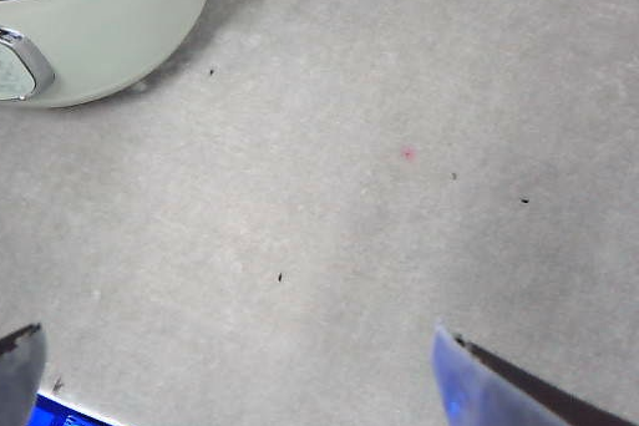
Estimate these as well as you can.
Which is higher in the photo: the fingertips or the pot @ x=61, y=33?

The pot @ x=61, y=33.

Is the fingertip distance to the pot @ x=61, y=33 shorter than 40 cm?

Yes.

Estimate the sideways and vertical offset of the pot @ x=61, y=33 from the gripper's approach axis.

Left 10.6 cm and up 6.2 cm.

